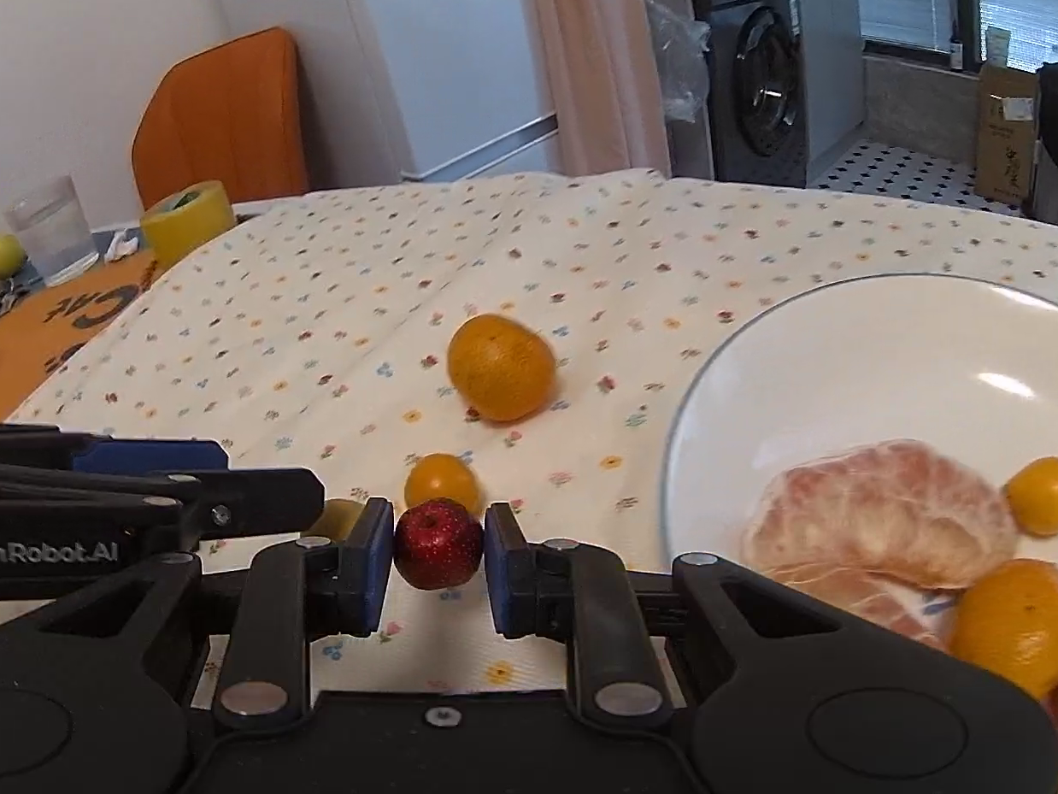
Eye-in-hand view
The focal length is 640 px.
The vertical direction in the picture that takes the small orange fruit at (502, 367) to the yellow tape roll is up.
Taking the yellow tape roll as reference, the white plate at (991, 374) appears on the right side in the photo.
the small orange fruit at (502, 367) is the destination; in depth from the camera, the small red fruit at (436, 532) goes farther
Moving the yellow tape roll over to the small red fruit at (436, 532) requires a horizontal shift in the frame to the right.
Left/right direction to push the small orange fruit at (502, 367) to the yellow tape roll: left.
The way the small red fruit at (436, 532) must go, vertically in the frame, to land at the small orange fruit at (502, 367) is up.
